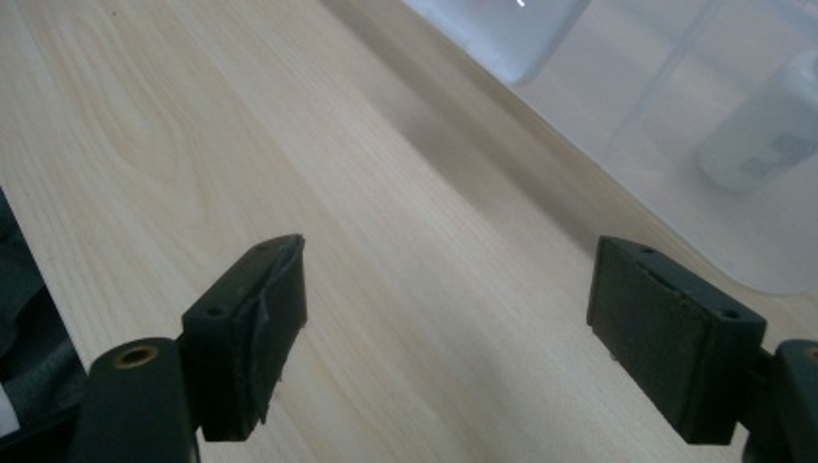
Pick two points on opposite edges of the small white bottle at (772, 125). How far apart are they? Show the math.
True size ≈ 3.5 cm
Opposite edges: (749, 99), (804, 161)
Apparent size = √((804 − 749)² + (161 − 99)²) = 83 px
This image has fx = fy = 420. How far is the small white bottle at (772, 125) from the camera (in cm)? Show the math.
Distance = focal length × true size / apparent size = 420 × 3.5 / 83 = 17.7 cm
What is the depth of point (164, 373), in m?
0.06
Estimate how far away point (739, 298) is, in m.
0.16
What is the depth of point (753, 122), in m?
0.17
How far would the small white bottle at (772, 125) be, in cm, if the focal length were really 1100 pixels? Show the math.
Distance = focal length × true size / apparent size = 1100 × 3.5 / 83 = 46.4 cm
